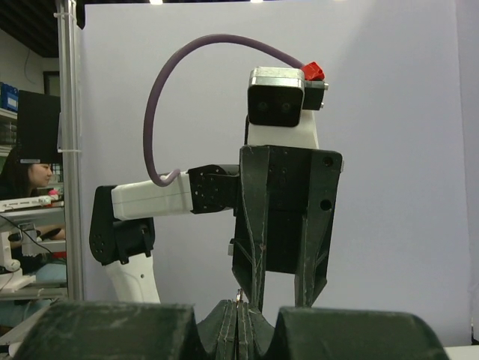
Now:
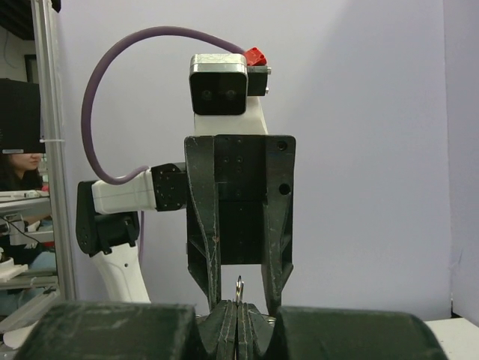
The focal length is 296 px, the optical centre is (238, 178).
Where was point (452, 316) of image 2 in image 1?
[472, 343]
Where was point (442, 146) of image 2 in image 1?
[458, 165]
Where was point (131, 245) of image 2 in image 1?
[147, 255]
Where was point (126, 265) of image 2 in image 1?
[142, 276]
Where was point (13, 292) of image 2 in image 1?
[19, 303]
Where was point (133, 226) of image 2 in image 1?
[149, 236]
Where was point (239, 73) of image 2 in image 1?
moved
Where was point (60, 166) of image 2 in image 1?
[76, 176]
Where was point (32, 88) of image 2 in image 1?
[53, 100]
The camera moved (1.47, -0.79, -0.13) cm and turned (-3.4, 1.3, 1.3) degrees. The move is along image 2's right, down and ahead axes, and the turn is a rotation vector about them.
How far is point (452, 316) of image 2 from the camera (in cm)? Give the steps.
In image 1: (472, 343)
Lens distortion: small
With the camera's turn undone = (472, 343) rotated by (3.4, -1.3, -1.3) degrees = (458, 313)
Disparity in x = 458 − 452 = 6 px, too small to triangulate
Depth by eye ≈ 77.6 cm
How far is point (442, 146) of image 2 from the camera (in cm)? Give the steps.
In image 1: (458, 165)
Lens distortion: small
With the camera's turn undone = (458, 165) rotated by (3.4, -1.3, -1.3) degrees = (448, 143)
Disparity in x = 448 − 442 = 6 px, too small to triangulate
Depth by eye ≈ 71.9 cm
